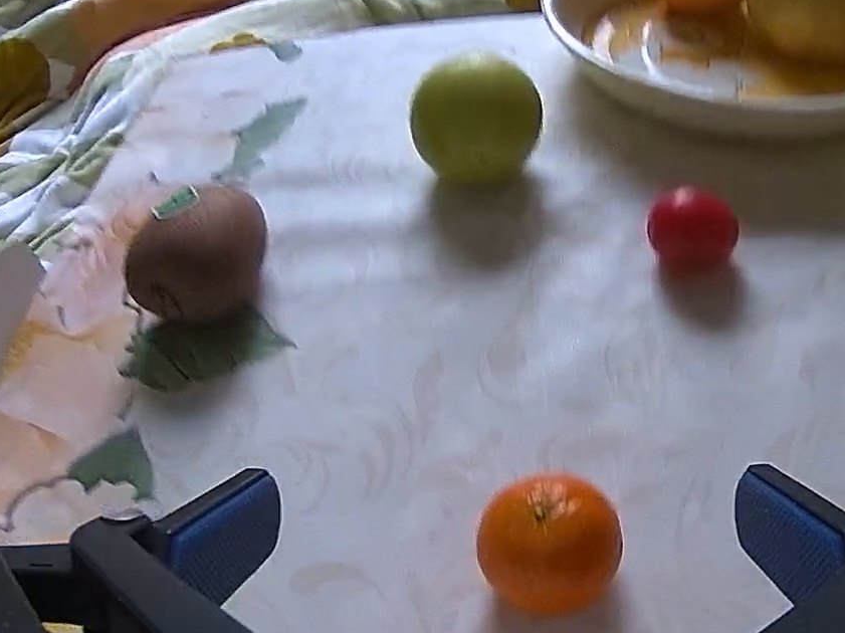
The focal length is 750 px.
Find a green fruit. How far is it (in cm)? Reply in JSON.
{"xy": [477, 110], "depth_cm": 27.9}
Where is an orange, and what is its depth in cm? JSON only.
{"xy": [550, 536], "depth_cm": 17.3}
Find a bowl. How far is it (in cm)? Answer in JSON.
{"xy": [711, 95], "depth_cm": 28.1}
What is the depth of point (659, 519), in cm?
20.2
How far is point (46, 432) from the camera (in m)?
0.236
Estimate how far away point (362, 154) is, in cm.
33.0
